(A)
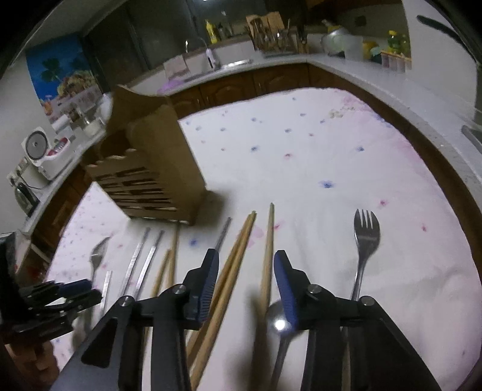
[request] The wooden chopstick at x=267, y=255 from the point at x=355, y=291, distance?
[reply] 9.0 cm
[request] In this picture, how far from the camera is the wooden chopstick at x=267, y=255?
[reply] 17.2 cm
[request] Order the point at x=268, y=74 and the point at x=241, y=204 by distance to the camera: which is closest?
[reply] the point at x=241, y=204
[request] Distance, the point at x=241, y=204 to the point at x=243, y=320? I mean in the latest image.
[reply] 13.2 cm
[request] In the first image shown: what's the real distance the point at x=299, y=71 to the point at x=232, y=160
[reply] 103.6 cm
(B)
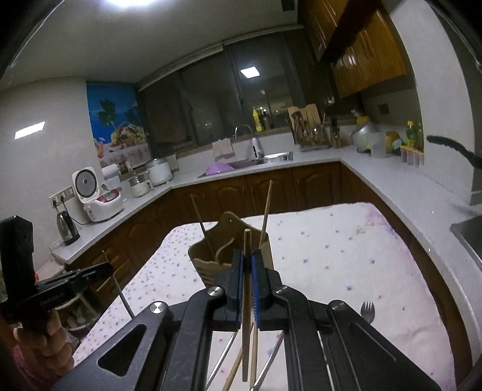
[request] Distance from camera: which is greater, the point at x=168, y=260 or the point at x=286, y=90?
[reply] the point at x=286, y=90
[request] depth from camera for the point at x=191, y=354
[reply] 4.1 cm
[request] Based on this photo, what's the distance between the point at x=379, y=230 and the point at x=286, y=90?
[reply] 178.3 cm
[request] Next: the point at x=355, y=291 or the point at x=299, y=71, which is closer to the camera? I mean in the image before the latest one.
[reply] the point at x=355, y=291
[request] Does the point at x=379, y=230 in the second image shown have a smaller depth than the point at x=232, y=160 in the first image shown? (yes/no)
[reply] no
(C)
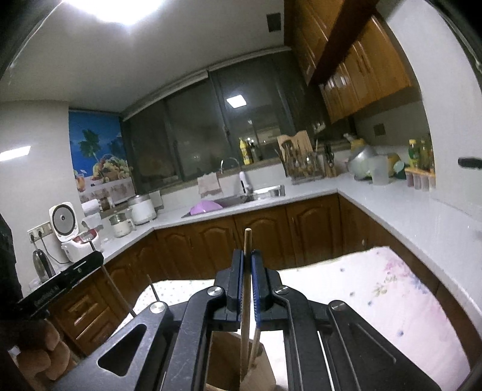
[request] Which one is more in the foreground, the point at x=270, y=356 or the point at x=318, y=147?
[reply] the point at x=270, y=356
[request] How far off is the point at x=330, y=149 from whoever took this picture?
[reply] 131.3 cm
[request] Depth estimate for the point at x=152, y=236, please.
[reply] 139.7 cm
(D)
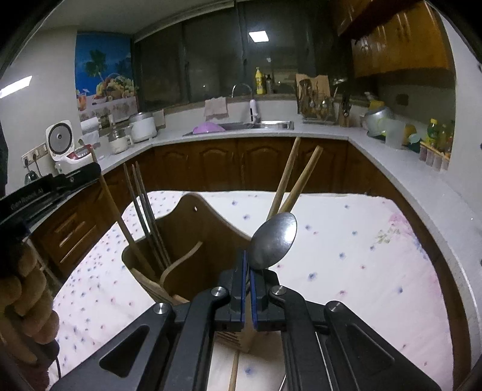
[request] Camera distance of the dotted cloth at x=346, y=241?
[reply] 33.2 cm
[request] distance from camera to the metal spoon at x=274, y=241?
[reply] 9.4 cm
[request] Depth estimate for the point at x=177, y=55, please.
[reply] 145.7 cm
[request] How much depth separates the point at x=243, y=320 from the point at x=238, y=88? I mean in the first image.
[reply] 88.3 cm
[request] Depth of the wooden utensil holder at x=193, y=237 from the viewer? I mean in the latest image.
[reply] 19.0 cm
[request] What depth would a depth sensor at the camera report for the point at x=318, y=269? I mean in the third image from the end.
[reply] 39.0 cm
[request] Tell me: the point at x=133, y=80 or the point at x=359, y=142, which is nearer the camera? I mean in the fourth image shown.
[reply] the point at x=359, y=142
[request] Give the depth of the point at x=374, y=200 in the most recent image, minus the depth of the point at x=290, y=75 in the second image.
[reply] -115.4 cm
